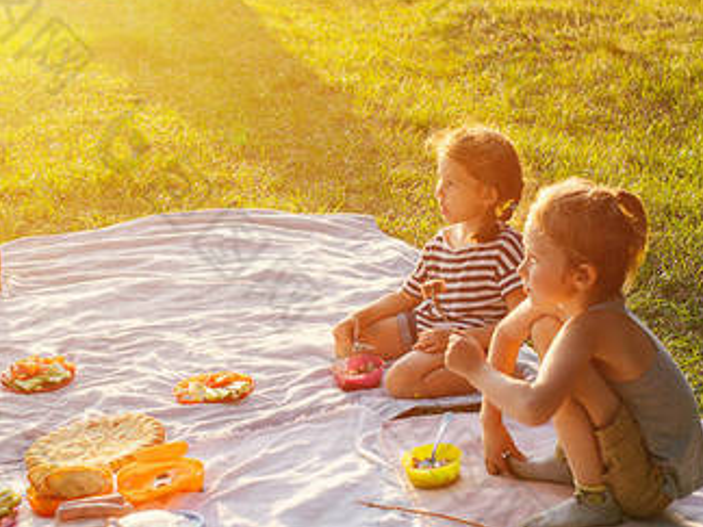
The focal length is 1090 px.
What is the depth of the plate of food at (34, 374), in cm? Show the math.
Opposite edges: (0, 378), (76, 370)
Physical size: about 37.6 cm
Apparent size = sqrt((76 - 0)^2 + (378 - 370)^2) = 76 px
Distance from the camera = focal length * physical size / apparent size = 1090 * 37.6 / 76 = 539.3 cm
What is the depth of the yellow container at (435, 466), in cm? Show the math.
Opposite edges: (402, 466), (462, 466)
Physical size: about 23.2 cm
Apparent size = 462 - 402 = 60 px
Distance from the camera = focal length * physical size / apparent size = 1090 * 23.2 / 60 = 421.5 cm
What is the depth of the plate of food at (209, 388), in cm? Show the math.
Opposite edges: (174, 389), (255, 386)
Physical size: about 38.2 cm
Apparent size = sqrt((255 - 174)^2 + (389 - 386)^2) = 81 px
Distance from the camera = focal length * physical size / apparent size = 1090 * 38.2 / 81 = 514.0 cm
